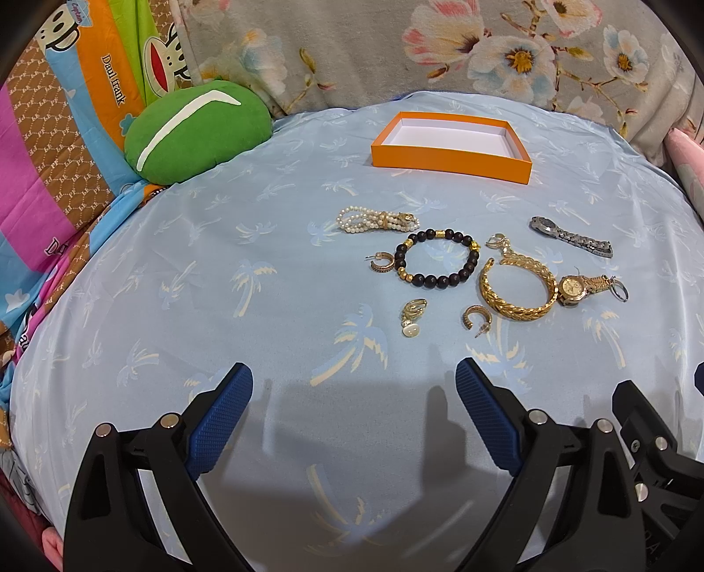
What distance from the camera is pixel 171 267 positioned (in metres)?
0.237

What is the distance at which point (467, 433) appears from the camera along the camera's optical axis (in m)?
0.107

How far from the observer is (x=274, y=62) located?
45.2 centimetres

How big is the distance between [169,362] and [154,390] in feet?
0.082

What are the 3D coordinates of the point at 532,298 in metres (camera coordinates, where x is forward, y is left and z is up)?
(0.155, -0.123, -0.009)

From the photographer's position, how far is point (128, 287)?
0.227 metres

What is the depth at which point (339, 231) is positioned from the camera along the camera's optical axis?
0.235 m

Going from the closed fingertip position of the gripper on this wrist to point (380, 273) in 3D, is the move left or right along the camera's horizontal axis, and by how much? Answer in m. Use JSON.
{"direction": "right", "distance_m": 0.020}

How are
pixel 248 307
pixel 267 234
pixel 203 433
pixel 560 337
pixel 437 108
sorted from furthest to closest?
1. pixel 437 108
2. pixel 267 234
3. pixel 248 307
4. pixel 560 337
5. pixel 203 433

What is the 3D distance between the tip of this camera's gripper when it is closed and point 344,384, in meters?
0.019

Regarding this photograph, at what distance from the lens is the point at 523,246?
0.192m

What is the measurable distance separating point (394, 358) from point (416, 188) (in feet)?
0.664

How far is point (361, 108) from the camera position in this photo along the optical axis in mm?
509

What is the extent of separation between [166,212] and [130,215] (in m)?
0.180

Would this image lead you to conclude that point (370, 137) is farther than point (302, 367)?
Yes

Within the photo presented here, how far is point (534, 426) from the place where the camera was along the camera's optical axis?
6.1cm

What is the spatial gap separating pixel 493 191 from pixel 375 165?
15.4cm

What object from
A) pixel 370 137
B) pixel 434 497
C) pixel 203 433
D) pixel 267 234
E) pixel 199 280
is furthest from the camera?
pixel 370 137

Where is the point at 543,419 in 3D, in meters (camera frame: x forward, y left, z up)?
(0.062, -0.061, -0.043)

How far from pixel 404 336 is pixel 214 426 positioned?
111 millimetres

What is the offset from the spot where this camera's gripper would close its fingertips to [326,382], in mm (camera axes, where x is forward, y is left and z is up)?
(8, 14, -17)

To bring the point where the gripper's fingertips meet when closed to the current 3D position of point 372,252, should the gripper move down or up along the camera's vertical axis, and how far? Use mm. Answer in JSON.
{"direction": "up", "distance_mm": 60}

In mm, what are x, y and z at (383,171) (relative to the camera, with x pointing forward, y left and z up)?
(321, -40, 145)

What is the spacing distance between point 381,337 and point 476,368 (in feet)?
0.211

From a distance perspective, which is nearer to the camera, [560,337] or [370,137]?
[560,337]

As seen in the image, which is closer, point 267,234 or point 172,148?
point 267,234

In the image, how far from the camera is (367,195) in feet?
0.911
